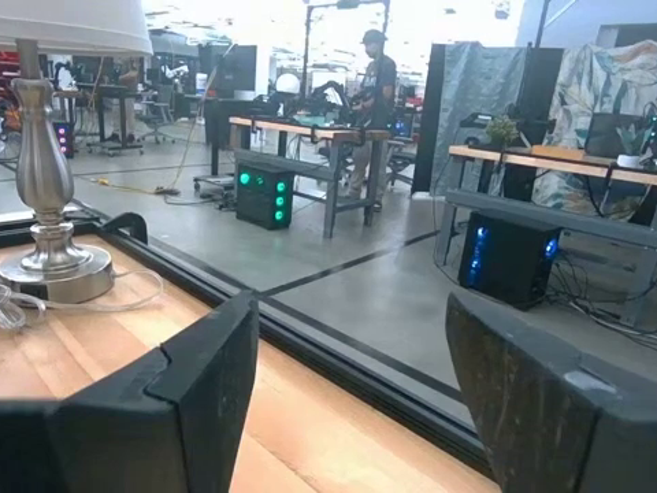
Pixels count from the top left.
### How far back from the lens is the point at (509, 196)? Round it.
116 in

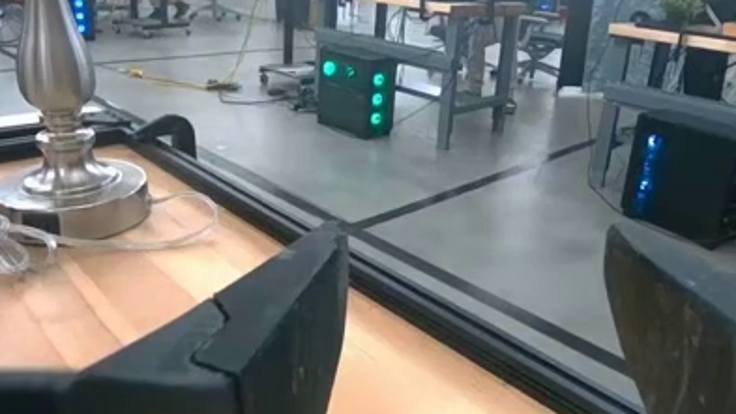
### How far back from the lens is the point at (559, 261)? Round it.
94 in

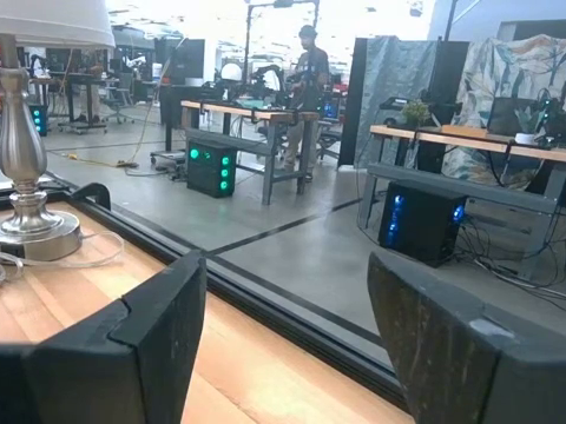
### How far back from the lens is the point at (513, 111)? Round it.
89 in

